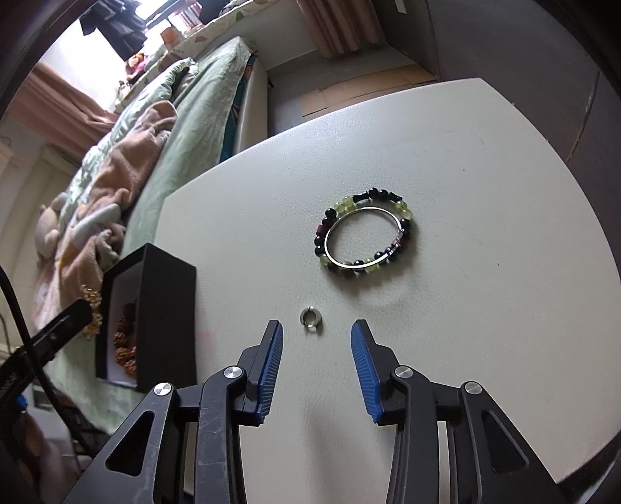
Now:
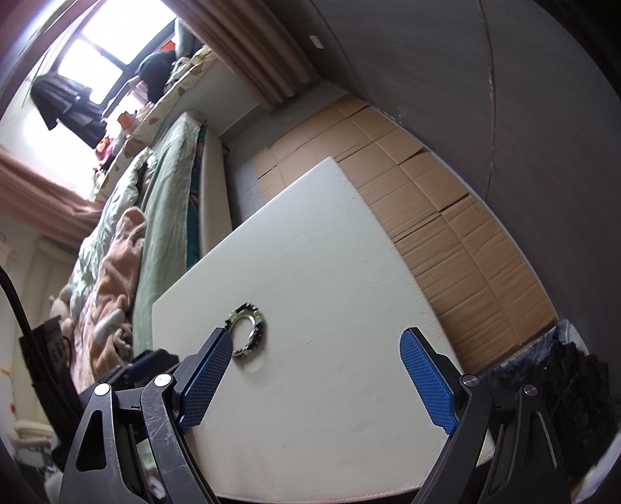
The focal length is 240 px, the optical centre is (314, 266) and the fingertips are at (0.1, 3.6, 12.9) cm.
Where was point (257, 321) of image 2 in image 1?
[403, 217]
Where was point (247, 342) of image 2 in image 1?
[386, 249]
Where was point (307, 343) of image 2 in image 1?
[493, 264]
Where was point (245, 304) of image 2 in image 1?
[373, 191]
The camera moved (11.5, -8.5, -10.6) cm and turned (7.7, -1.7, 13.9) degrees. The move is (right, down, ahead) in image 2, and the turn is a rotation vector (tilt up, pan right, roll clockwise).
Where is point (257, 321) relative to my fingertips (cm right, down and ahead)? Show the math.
In image 1: (403, 217)
Lens distortion: small
Without the rotation = (403, 217) rotated by (-7.7, 1.7, -13.9) degrees = (398, 229)
Parallax in x = 398 - 257 = 141 px
Pixels from centre = 398 - 314 = 84 px
Depth = (focal length * move right - pixels from centre * move ahead) / parallax = (240 * 11.5 - 84 * (-10.6)) / 141 = (2760 - (-890.4)) / 141 = 3650.4 / 141 = 25.9 cm
Right of the camera ≈ -6.3 cm
Down from the camera ≈ 6.2 cm
Offset = (right, down, depth) - fingertips = (-6.3, 6.2, 25.9) - (0.1, 3.6, 12.9) = (-6.4, 2.6, 13.0) cm
Between the fingers? no
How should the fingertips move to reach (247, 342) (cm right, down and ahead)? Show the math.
In image 1: (386, 249)
Lens distortion: small
Without the rotation = (386, 249) rotated by (-7.7, 1.7, -13.9) degrees = (391, 263)
Parallax in x = 391 - 247 = 144 px
Pixels from centre = 391 - 314 = 77 px
Depth = (focal length * move right - pixels from centre * move ahead) / parallax = (240 * 11.5 - 77 * (-10.6)) / 144 = (2760 - (-816.2)) / 144 = 3576.2 / 144 = 24.8 cm
Right of the camera ≈ -7.3 cm
Down from the camera ≈ 8.5 cm
Offset = (right, down, depth) - fingertips = (-7.3, 8.5, 24.8) - (0.1, 3.6, 12.9) = (-7.4, 4.9, 11.9) cm
Between the fingers? no
